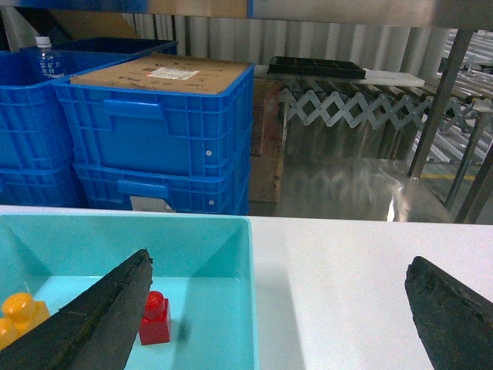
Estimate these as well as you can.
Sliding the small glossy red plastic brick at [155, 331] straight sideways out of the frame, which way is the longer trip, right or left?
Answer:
right
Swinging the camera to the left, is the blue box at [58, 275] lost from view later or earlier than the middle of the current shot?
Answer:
later
